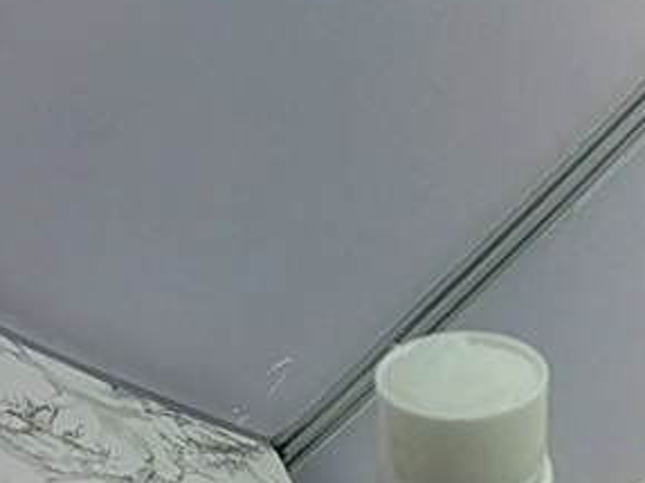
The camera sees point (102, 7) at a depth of 52.9 centimeters.
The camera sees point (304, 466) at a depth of 90.0 centimeters.
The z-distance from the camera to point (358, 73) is 65.6 centimeters.
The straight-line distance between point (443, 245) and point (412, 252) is 4.2 centimeters.
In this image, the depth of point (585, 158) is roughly 83.6 centimeters.
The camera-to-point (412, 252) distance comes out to 82.0 centimeters.
